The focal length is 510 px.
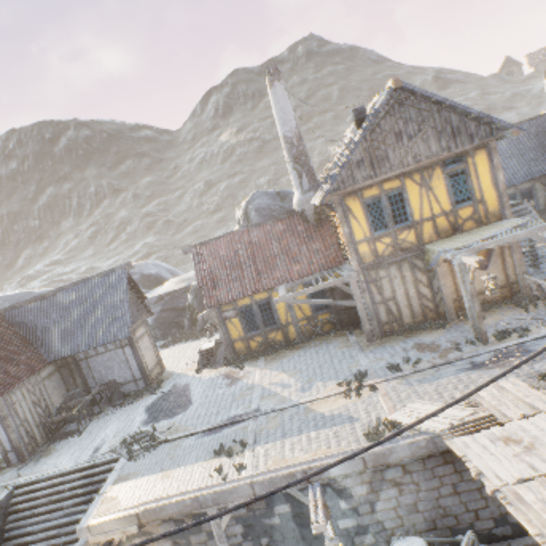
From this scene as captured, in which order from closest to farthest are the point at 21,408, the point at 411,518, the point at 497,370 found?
the point at 411,518 → the point at 497,370 → the point at 21,408

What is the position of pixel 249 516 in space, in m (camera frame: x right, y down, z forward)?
(-0.64, 6.37, 12.62)

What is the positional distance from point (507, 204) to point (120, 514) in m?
17.0

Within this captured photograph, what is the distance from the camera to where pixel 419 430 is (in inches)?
502

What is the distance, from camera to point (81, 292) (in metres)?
24.6

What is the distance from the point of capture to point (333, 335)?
924 inches

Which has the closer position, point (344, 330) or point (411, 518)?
point (411, 518)

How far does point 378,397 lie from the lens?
15411mm

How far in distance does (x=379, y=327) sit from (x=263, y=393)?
5496mm

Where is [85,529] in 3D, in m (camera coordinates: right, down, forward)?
(-5.07, 6.93, 12.56)

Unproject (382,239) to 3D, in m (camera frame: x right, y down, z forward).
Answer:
(4.05, -1.14, 20.28)

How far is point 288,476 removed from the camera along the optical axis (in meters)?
12.3

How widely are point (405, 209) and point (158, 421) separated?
40.7 ft

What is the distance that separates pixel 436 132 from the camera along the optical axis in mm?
19505

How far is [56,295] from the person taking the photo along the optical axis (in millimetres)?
24945

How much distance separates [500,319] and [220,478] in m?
11.6

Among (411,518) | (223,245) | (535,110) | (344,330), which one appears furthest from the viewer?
(535,110)

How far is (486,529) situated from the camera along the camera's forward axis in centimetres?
1227

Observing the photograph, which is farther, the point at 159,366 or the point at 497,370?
the point at 159,366

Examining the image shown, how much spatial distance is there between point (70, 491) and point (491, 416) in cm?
1342

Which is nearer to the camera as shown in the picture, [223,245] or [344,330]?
[344,330]

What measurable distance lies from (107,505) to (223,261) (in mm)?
13404

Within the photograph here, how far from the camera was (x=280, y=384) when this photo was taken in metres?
19.1
